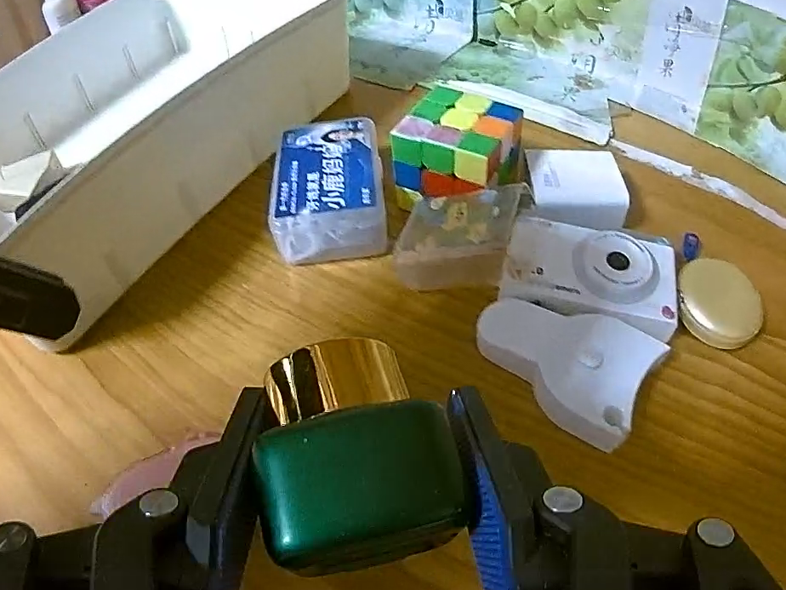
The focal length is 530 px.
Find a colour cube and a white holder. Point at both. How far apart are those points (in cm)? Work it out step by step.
Colour cube: at (460, 141), depth ~ 25.2 cm
White holder: at (588, 364), depth ~ 20.5 cm
Gap across the image ~ 11.3 cm
Depth gap = 25.2 - 20.5 = 4.7 cm
Straight-line distance = sqrt(gap across the image**2 + depth gap**2) = sqrt(11.3**2 + 4.7**2) = 12.2 cm
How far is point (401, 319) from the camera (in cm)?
25.3
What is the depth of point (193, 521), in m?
0.071
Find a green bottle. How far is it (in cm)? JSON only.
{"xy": [361, 468], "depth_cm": 8.4}
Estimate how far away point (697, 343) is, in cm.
22.4
